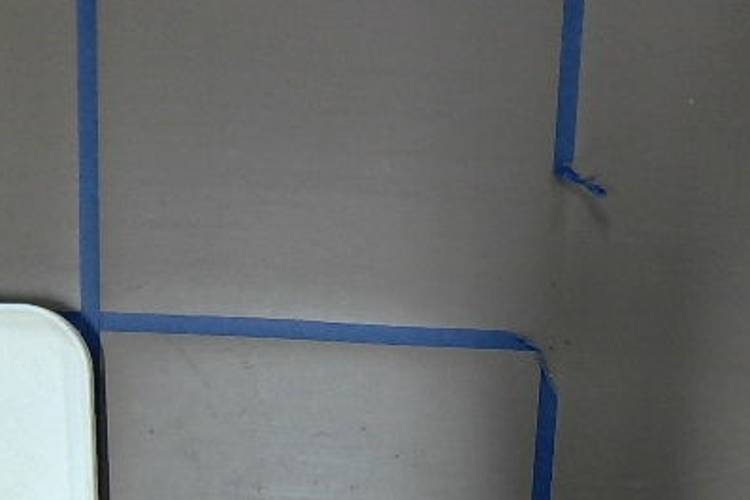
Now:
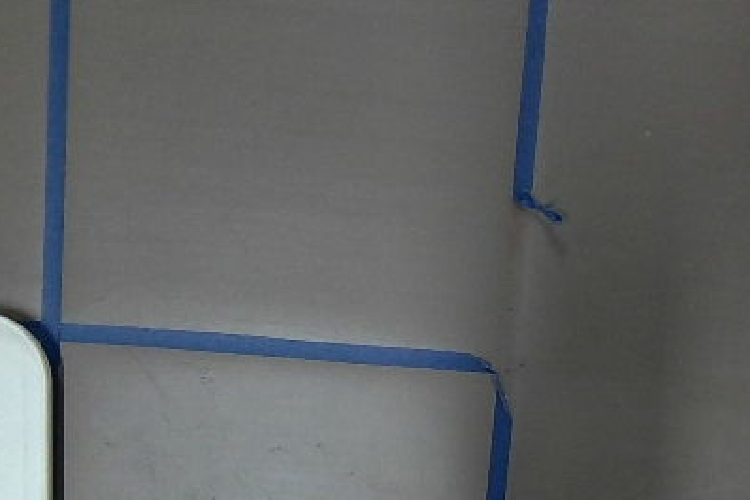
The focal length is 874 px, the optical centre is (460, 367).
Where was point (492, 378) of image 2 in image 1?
[536, 356]
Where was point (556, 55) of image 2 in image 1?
[595, 24]
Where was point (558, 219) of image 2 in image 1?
[601, 192]
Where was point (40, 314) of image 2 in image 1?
[79, 303]
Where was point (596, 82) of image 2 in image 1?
[637, 50]
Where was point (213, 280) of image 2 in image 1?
[252, 265]
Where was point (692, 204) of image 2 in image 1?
[737, 173]
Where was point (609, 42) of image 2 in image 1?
[650, 8]
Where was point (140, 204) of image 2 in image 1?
[175, 190]
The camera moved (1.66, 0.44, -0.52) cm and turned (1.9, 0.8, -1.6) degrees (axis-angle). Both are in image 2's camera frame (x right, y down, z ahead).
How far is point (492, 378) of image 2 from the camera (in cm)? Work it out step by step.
Same point in image 1: (536, 356)
Lens distortion: small
With the camera's turn undone = (536, 356) rotated by (-1.9, -0.8, 1.6) degrees = (524, 387)
Parallax in x = 524 - 492 = 32 px
Pixels from centre = 524 - 460 = 64 px
Depth = (focal length * move right - pixels from centre * move ahead) / parallax = (874 * 1.66 - 64 * (-0.52)) / 32 = (1450.84 - (-33.28)) / 32 = 1484.12 / 32 = 46.4 cm
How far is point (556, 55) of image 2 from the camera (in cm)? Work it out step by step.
Same point in image 1: (595, 24)
Lens distortion: small
With the camera's turn undone = (595, 24) rotated by (-1.9, -0.8, 1.6) degrees = (590, 61)
Parallax in x = 590 - 556 = 34 px
Pixels from centre = 590 - 460 = 130 px
Depth = (focal length * move right - pixels from centre * move ahead) / parallax = (874 * 1.66 - 130 * (-0.52)) / 34 = (1450.84 - (-67.6)) / 34 = 1518.44 / 34 = 44.7 cm
